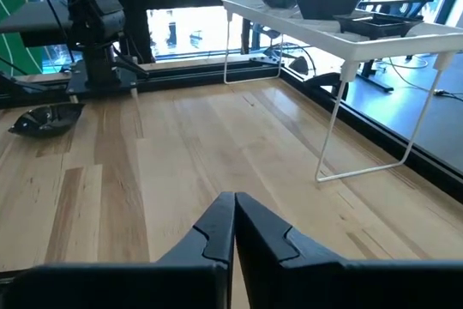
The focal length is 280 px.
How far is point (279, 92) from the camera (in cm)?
53.9
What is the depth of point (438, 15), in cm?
368.7
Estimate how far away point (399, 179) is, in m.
0.322
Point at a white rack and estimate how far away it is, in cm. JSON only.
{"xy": [432, 38], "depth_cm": 25.0}
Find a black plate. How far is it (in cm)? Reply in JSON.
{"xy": [49, 120], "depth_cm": 40.9}
